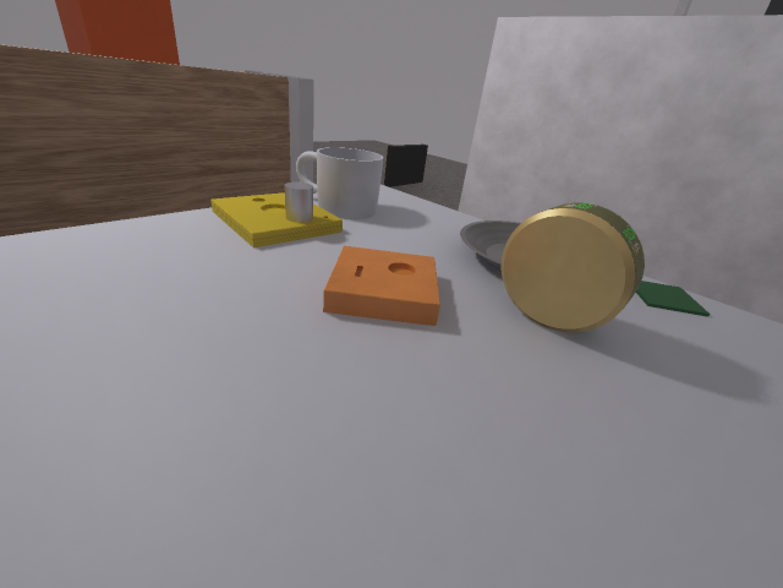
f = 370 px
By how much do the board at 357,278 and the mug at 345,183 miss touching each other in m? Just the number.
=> 0.12
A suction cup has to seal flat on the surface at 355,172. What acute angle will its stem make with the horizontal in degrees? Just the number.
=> 1
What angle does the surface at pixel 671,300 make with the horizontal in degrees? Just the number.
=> 1
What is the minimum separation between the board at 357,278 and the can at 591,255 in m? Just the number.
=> 0.05
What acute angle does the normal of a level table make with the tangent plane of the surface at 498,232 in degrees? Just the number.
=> 59
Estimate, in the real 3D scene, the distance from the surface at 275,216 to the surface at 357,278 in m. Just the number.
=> 0.15
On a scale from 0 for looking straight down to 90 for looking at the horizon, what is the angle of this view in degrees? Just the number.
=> 60
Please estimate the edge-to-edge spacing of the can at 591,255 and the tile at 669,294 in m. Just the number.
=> 0.08
